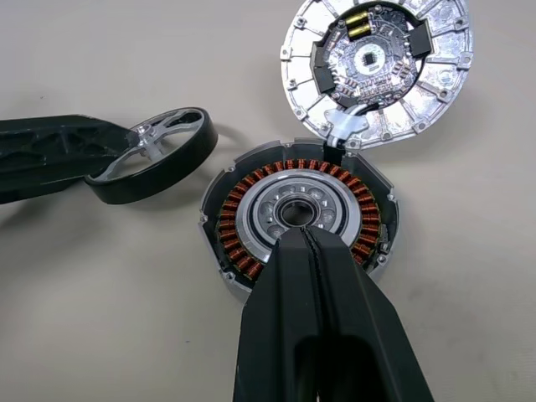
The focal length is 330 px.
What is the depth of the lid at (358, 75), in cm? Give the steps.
Real size ≈ 8.9 cm
Opposite edges: (282, 75), (466, 75)
Size in pixels = 466 - 282 = 184 px
Distance = focal length × real size / size in pixels = 330 × 8.9 / 184 = 16.0 cm
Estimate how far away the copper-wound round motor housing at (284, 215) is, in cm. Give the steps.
Real size ≈ 9.0 cm
Opposite edges: (201, 227), (396, 200)
Size in pixels = √((396 - 201)² + (227 - 200)²) = 197 px
Distance = focal length × real size / size in pixels = 330 × 9.0 / 197 = 15.1 cm
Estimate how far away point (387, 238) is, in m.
0.144
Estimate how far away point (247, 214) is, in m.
0.160
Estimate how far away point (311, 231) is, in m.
0.089
